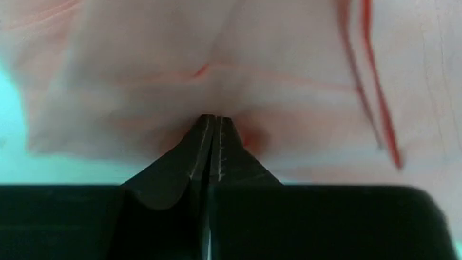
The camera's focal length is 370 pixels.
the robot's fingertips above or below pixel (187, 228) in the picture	above
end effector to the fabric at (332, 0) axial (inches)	0.8
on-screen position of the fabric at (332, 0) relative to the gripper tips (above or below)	above
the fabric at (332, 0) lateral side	right
